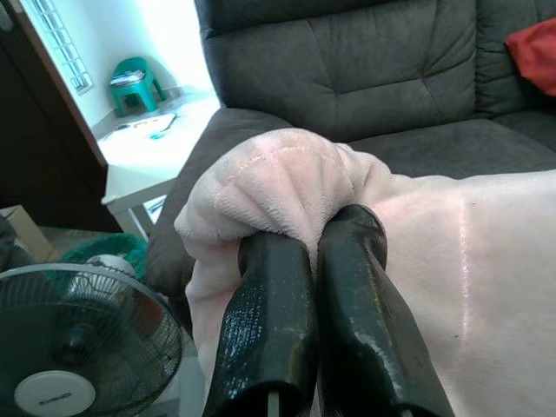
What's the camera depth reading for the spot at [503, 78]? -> 0.896 m.
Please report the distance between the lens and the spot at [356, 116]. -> 0.897 m.
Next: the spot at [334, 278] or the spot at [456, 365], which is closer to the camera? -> The spot at [334, 278].
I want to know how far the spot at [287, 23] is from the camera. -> 0.868 m.
